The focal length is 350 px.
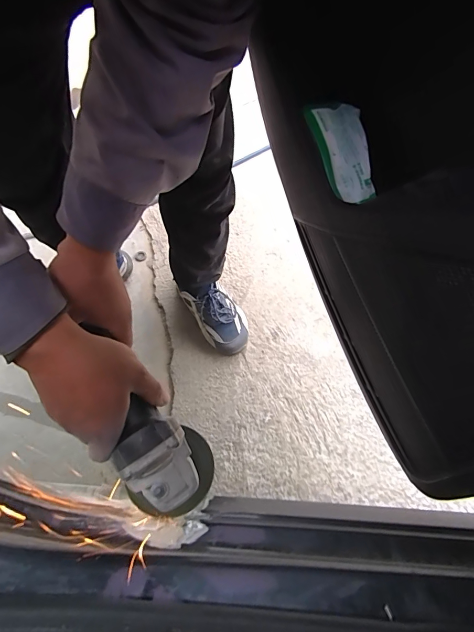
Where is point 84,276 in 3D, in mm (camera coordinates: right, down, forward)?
(-143, -37, 331)

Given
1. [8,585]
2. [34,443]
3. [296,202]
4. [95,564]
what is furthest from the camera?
[34,443]

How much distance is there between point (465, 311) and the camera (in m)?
0.198

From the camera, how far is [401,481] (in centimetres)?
69.6

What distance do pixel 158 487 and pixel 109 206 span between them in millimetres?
270

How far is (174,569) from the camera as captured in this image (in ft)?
1.117

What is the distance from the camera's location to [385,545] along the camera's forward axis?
390 mm

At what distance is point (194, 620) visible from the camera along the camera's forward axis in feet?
0.998

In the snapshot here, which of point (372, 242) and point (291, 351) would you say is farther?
point (291, 351)

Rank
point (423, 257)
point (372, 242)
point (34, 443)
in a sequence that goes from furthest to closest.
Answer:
1. point (34, 443)
2. point (372, 242)
3. point (423, 257)

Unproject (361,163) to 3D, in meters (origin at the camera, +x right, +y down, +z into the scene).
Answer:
(0.114, -0.140, 0.324)

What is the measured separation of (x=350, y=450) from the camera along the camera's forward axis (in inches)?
28.61

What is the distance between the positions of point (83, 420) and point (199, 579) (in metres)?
0.191

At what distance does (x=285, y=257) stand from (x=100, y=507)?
76.7 cm

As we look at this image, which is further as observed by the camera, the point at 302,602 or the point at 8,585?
the point at 302,602

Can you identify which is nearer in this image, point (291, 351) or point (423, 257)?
point (423, 257)

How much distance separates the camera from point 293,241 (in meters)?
1.018

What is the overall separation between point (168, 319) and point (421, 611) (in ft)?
2.358

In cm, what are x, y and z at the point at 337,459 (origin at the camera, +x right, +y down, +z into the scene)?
(20.5, 29.2, 72.0)

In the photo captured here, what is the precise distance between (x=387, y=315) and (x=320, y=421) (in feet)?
1.821

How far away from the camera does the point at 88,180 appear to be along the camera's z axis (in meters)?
0.303

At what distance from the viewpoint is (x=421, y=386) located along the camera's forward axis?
0.242 metres

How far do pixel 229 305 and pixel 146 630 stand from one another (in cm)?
61.6
